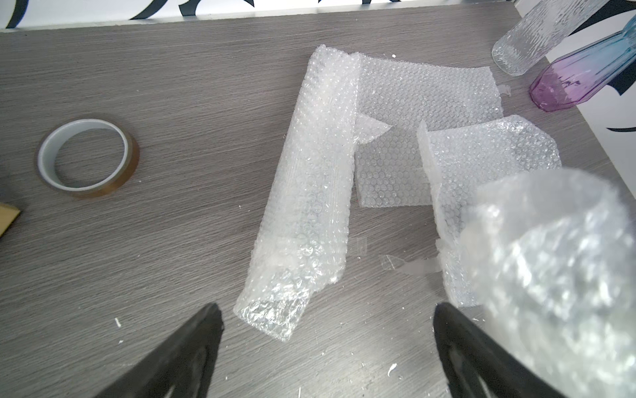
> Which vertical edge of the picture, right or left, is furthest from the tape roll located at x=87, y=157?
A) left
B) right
B) right
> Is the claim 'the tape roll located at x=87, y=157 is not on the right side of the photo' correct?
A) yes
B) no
A) yes
